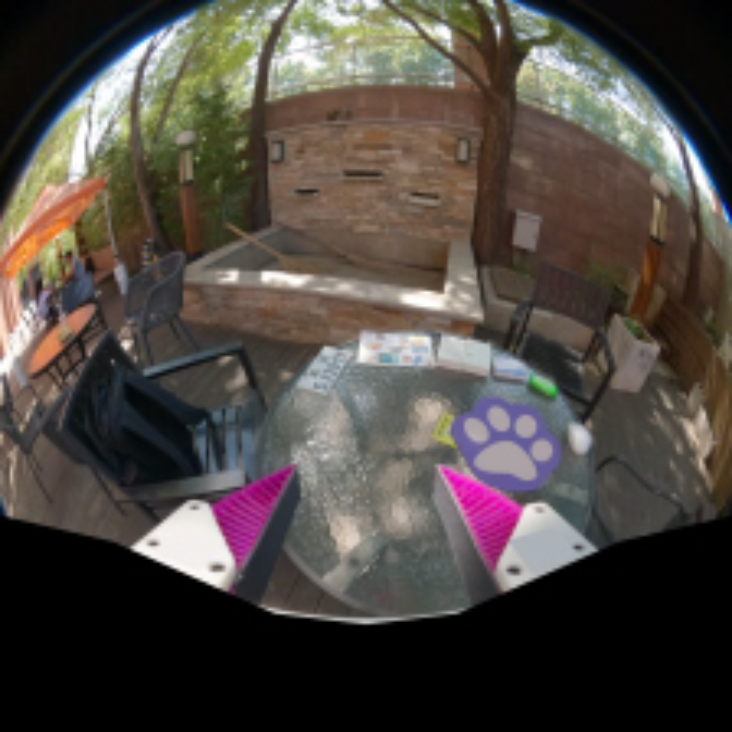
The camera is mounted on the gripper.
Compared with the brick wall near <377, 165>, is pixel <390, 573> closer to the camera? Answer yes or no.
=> Yes
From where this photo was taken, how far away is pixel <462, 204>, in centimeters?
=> Approx. 266.3 cm
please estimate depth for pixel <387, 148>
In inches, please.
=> Approx. 97.3 in
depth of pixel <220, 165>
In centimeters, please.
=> Approx. 240.6 cm
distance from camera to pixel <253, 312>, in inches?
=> Approx. 79.8 in
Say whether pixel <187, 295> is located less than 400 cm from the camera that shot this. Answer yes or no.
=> Yes
